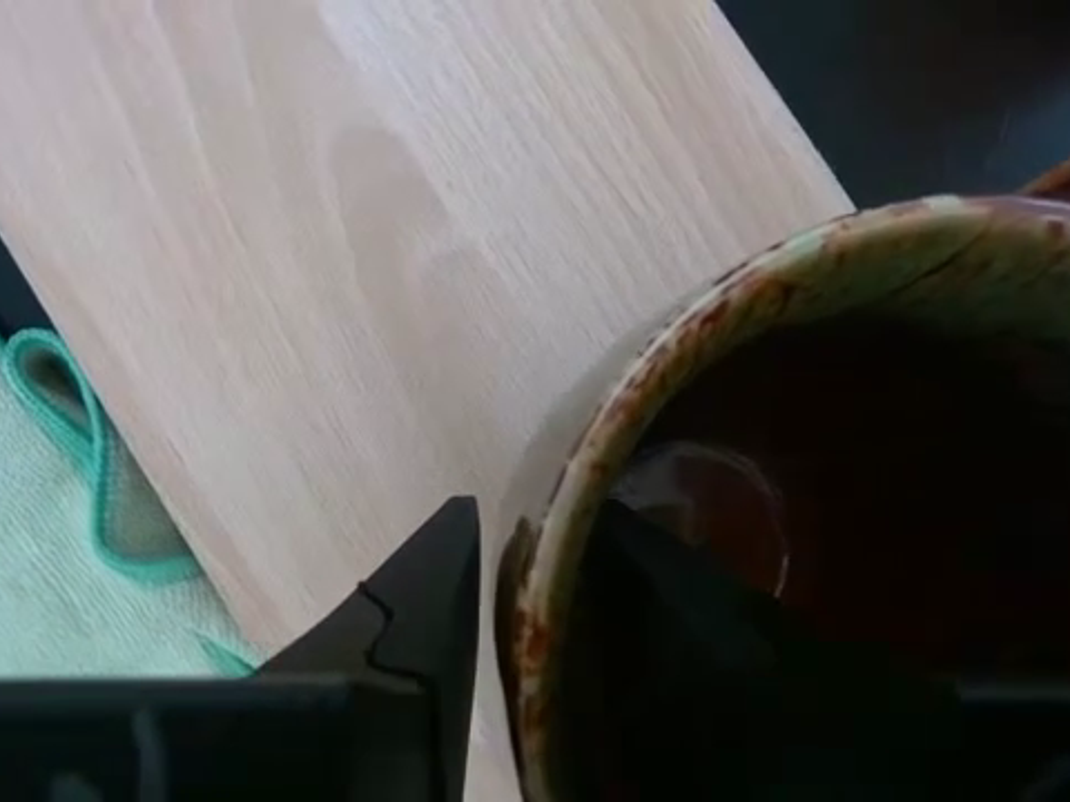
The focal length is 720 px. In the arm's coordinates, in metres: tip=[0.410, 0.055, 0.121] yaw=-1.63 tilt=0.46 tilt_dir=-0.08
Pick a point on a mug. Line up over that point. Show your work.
Mug: pixel (1033, 266)
Where the gripper would land: (534, 534)
Offset right in the image ≈ 0.055 m
Offset up in the image ≈ 0.032 m
Image right, in the arm's axes = (cos(yaw), sin(yaw)) = (cos(-1.63), sin(-1.63)) = (-0.059, -0.998)
Image up, in the arm's axes = (-sin(yaw), cos(yaw)) = (0.998, -0.059)
Move = offset right × image right + offset up × image up = 0.055 × (-0.059, -0.998) + 0.032 × (0.998, -0.059) = (0.029, -0.057) m
Goal = tip + move = (0.410, 0.055) + (0.029, -0.057) = (0.439, -0.002) m
Length of the move = √(0.029² + (-0.057)²) = 0.064 m
Lined up before the move (within 0.02 m)? 0.064 ≥ 0.02, so no
